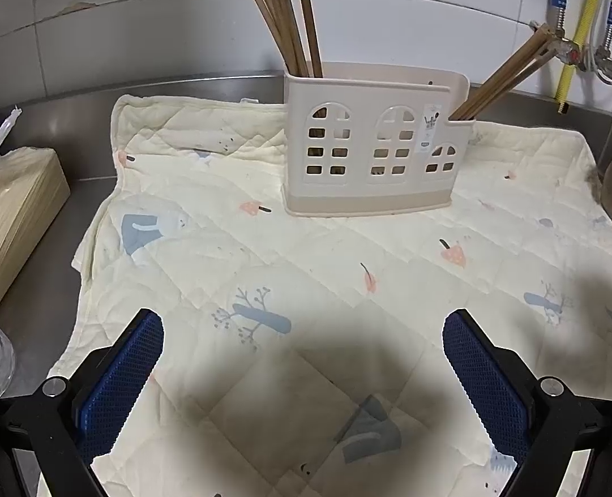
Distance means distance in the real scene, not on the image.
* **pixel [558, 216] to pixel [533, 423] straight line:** 43.2 cm.
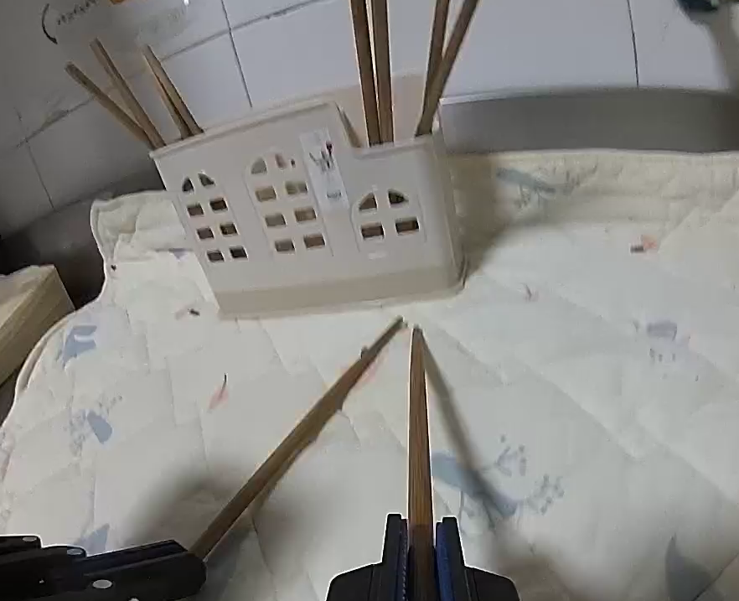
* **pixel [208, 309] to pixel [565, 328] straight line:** 28.2 cm.
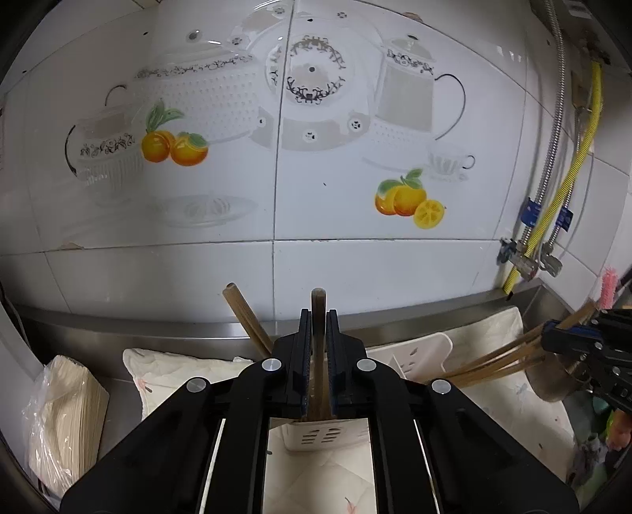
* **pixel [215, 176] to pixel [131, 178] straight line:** 8.7 cm.
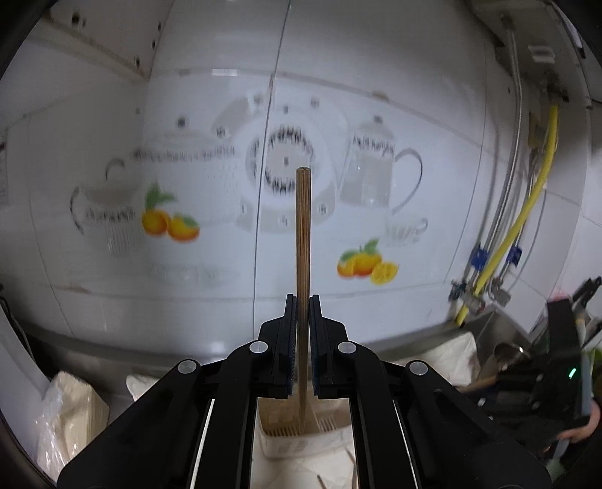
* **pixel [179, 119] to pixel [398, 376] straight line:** 24.4 cm.
